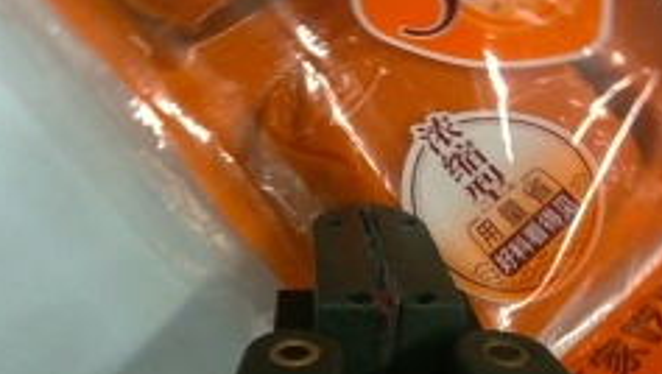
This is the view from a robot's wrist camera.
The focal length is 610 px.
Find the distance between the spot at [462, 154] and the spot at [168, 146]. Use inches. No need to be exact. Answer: ~2 inches
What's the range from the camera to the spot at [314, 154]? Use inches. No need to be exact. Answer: ~4 inches
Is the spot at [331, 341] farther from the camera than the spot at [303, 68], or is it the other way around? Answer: the spot at [303, 68]
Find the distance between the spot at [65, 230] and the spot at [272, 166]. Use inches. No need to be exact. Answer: ~2 inches
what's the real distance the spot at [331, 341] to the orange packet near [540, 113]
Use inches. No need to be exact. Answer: ~2 inches
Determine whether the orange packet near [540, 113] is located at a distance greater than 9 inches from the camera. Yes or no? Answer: no
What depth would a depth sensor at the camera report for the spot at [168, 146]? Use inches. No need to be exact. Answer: ~4 inches
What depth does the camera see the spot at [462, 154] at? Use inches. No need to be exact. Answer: ~4 inches
